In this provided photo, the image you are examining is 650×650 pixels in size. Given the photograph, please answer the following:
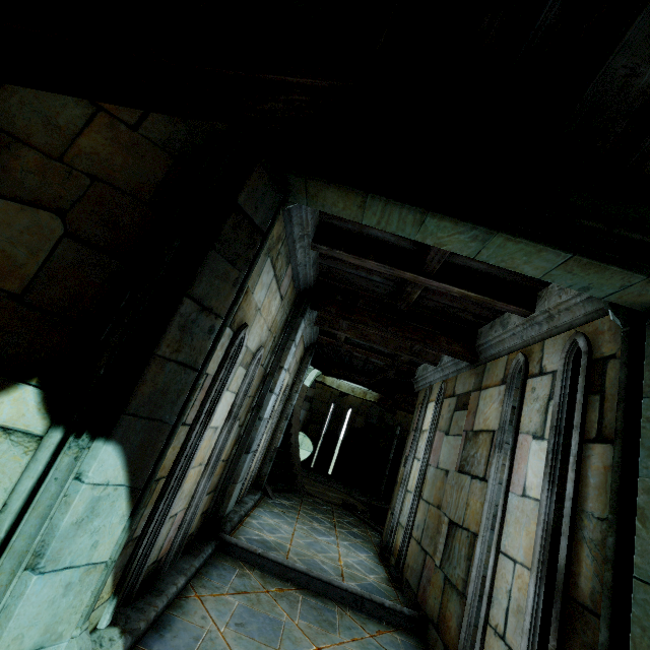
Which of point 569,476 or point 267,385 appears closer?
point 569,476

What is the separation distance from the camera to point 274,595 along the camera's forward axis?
393 centimetres

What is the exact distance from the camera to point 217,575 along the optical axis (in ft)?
12.8

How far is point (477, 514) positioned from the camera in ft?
13.1

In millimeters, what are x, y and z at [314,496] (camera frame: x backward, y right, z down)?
(-10344, -339, 5447)

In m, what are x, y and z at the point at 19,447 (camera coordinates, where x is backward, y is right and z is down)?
(-1.67, -1.57, 0.63)

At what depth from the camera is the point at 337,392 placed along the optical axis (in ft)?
56.8

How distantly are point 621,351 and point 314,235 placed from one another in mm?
3274

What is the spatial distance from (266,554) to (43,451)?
398cm

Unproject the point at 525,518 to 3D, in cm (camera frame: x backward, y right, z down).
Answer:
(-316, 195, 188)

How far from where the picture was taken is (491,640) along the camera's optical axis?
307 centimetres

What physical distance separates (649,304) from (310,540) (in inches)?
251

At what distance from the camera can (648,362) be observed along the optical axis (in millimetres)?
2318

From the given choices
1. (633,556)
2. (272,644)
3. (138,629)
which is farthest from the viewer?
(272,644)

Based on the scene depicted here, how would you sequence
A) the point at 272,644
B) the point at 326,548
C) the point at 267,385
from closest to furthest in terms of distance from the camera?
1. the point at 272,644
2. the point at 267,385
3. the point at 326,548

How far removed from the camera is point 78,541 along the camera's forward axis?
64.9 inches

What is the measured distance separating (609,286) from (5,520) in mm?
3844

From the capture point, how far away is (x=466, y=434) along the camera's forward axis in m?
5.02

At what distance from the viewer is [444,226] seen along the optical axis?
237 cm

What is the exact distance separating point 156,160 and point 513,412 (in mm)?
4504

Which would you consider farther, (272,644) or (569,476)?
(272,644)

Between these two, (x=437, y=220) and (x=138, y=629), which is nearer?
(x=437, y=220)

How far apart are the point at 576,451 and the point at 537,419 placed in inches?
28.4
